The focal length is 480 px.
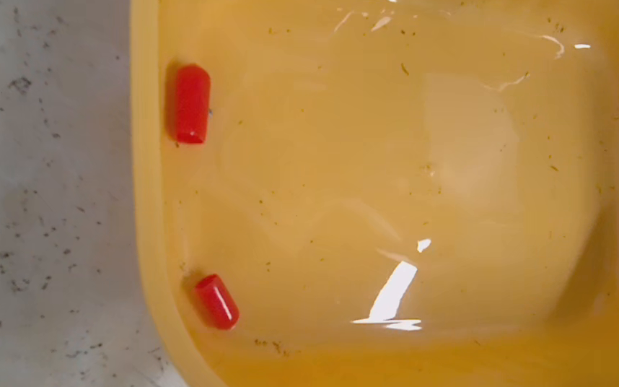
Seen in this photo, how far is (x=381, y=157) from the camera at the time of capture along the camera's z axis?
19.9cm

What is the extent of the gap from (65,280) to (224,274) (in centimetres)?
5.1

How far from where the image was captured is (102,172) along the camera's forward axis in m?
0.156

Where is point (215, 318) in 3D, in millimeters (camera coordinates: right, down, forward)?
(-32, 40, 157)

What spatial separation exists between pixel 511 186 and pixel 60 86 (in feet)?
0.613

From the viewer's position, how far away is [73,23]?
15.9cm

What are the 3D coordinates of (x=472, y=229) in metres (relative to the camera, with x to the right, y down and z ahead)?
(0.070, 0.016, 0.214)

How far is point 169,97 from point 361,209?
0.081 m

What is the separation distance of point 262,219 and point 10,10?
10.0cm

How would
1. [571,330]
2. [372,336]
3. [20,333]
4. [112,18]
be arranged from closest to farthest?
1. [20,333]
2. [112,18]
3. [372,336]
4. [571,330]

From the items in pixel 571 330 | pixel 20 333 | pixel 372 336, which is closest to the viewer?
pixel 20 333

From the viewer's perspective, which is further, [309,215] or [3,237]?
[309,215]

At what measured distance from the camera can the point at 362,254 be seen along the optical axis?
190 millimetres

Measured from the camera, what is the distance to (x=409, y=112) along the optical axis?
0.679 ft

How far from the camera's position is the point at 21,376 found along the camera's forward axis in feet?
0.452

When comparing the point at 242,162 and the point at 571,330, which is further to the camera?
the point at 571,330

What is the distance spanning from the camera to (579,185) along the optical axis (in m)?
0.243

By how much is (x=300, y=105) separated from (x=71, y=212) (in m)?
0.089

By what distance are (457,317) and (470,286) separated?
0.014m

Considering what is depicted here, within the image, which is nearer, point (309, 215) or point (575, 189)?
point (309, 215)

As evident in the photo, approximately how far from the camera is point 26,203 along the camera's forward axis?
5.73 inches

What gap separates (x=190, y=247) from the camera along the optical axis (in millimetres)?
163

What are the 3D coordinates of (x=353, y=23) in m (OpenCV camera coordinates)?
(0.017, -0.061, 0.199)
